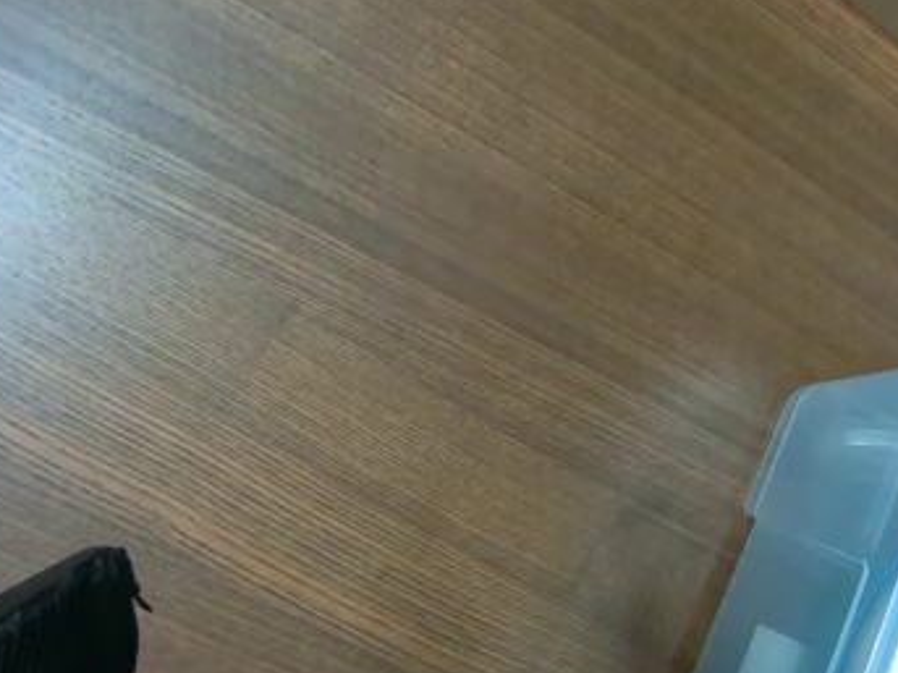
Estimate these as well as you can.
Input: Which way is the container seen at (891, 501) from the fingertips, left or right, and how far? Roughly is fine.
Output: right: 5 inches
Input: Ignoring left-right and up-down, how far ahead of the fingers along the gripper's axis is the container seen at (891, 501)? Roughly is fine.
Output: around 6 inches
